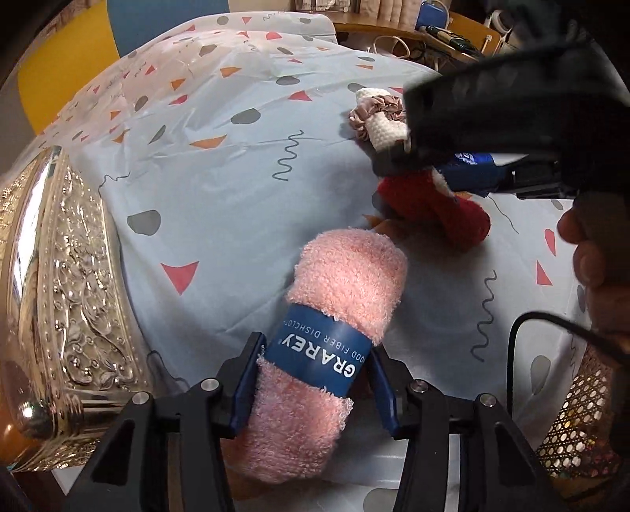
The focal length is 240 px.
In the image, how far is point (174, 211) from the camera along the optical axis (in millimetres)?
157

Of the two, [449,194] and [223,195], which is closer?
[449,194]

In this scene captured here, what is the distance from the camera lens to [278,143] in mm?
188

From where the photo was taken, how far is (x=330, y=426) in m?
0.081

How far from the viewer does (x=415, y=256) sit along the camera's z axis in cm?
14.9

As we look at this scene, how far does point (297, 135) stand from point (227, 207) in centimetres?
9.8

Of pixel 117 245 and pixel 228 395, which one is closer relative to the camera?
pixel 228 395

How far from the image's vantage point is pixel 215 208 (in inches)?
6.25

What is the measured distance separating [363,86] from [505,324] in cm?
31.8

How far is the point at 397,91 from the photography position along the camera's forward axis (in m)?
0.248

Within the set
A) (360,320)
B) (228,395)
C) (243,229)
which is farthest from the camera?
(243,229)

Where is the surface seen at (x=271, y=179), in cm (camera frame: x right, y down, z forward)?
(-3.2, -7.3, 17.1)

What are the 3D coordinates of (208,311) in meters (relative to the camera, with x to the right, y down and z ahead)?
(-0.060, 0.020, 0.128)

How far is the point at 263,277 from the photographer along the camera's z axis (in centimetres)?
14.0

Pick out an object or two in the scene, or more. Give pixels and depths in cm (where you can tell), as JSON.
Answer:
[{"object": "embossed silver box", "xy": [67, 315]}, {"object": "rolled pink towel", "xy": [335, 315], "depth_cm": 9.2}, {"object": "pale blue tablecloth", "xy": [220, 173], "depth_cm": 17.3}, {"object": "gold mesh basket", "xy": [579, 429]}]

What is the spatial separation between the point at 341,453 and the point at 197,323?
106 millimetres

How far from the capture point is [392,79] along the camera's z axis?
26.4cm

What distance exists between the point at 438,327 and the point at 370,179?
11.9 centimetres
